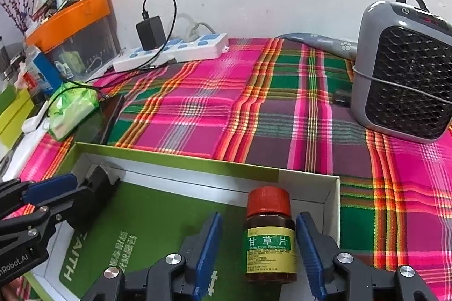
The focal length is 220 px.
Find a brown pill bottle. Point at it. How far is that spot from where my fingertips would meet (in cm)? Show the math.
Where the fingertips would meet: at (258, 222), depth ≈ 12.9 cm
Brown pill bottle: at (268, 235), depth ≈ 10.5 cm
Forward = object depth - fingertip depth = 10.5 - 12.9 = -2.4 cm
Right of the fingertips ≈ 0.5 cm
Down from the fingertips ≈ 0.0 cm
Straight-line distance = sqrt(forward^2 + right^2 + down^2) = sqrt((-2.4)^2 + 0.5^2 + 0.0^2) = 2.5 cm
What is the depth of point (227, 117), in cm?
22.7
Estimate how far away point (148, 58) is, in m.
0.34
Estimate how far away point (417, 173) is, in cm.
16.3
